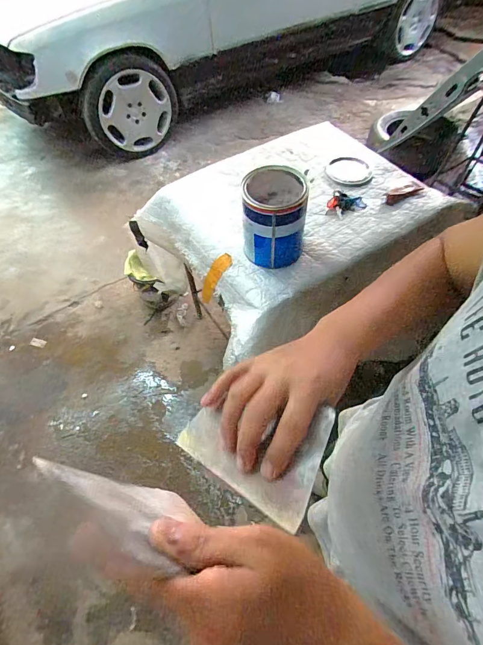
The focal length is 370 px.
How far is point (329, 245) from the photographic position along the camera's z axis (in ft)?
3.46

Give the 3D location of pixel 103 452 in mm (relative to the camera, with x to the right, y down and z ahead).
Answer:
(-538, 505, 1436)

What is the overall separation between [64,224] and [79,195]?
35.2cm

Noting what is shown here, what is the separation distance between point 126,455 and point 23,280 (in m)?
1.21

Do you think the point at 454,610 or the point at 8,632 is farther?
the point at 8,632

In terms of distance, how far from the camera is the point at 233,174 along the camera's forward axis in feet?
4.12

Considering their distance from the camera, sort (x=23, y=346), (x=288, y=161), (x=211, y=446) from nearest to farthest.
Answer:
(x=211, y=446) < (x=288, y=161) < (x=23, y=346)

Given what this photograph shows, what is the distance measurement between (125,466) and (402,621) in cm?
125.9

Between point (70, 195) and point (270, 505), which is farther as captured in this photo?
point (70, 195)

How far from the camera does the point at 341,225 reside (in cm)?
109.7

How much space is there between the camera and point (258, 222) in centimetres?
89.1

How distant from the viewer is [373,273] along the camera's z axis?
1.06 m

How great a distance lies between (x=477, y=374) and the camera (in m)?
0.28

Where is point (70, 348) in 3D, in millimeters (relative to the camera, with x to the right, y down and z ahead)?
(-822, 123, 1778)

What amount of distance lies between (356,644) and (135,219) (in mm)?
1318

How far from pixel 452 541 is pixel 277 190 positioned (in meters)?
0.89

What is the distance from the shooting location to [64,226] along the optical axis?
88.78 inches

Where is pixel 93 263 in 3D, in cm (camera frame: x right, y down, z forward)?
(-83.9, -33.6, 209.4)

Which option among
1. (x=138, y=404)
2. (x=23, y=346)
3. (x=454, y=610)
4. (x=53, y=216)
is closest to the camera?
(x=454, y=610)

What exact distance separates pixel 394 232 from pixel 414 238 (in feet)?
0.21

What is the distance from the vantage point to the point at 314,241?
1074 mm

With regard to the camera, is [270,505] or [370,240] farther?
[370,240]

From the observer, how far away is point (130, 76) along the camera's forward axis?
2.40 m
